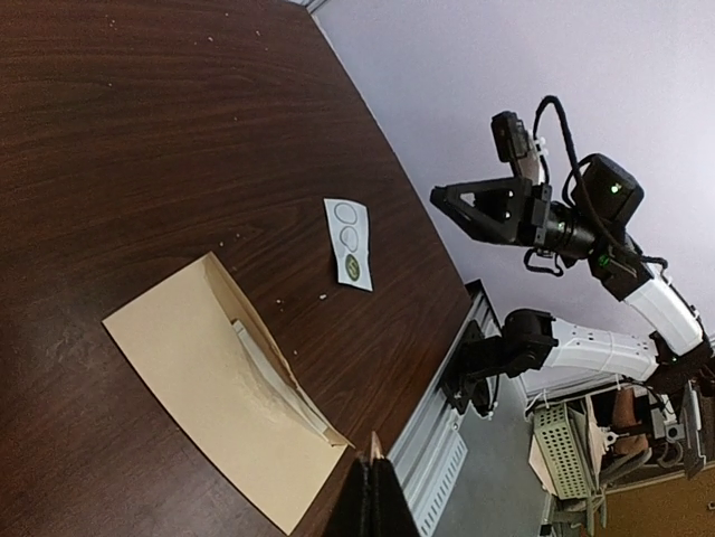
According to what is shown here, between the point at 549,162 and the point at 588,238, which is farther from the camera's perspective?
the point at 549,162

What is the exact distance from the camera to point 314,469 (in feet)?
0.990

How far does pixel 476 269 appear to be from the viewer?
756 millimetres

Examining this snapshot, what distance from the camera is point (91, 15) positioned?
251mm

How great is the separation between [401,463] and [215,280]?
28.5cm

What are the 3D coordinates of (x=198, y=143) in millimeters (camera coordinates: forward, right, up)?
(327, -165, 133)

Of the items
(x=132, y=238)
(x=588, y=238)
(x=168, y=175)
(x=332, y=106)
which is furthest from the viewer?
(x=332, y=106)

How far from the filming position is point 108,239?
0.232 meters

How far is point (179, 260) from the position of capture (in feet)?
0.905

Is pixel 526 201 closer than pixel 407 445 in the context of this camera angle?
Yes

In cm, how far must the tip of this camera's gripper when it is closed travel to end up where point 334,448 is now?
26.0

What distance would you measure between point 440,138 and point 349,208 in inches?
12.54

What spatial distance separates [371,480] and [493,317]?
74.4cm

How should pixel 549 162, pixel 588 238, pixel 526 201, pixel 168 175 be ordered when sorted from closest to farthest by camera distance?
pixel 168 175
pixel 526 201
pixel 588 238
pixel 549 162

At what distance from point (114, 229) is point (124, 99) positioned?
0.137 metres

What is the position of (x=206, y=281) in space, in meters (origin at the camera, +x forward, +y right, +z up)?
(0.288, -0.131, -0.001)

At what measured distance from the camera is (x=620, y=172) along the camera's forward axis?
321 millimetres

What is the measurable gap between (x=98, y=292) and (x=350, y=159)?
409 millimetres

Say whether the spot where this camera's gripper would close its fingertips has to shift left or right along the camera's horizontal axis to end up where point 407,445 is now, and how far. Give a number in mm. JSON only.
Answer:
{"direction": "right", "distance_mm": 46}

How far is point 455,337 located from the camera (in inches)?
23.85

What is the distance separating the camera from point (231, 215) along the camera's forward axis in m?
0.334

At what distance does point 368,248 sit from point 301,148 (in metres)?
0.158

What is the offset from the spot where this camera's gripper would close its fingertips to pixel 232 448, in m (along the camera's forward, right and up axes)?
(0.160, -0.102, -0.074)

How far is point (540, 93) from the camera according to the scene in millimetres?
569

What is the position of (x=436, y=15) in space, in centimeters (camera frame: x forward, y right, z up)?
(59.4, 13.3, 50.9)

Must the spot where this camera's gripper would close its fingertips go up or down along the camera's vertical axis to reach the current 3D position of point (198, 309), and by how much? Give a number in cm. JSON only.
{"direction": "up", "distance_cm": 3.0}
